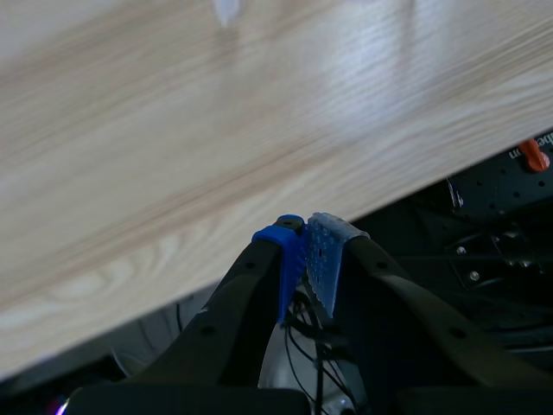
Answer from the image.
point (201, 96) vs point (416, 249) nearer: Point (201, 96)
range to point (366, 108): 7.8 inches
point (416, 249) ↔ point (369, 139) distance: 9.6 inches
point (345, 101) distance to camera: 7.9 inches
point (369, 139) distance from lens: 7.7 inches
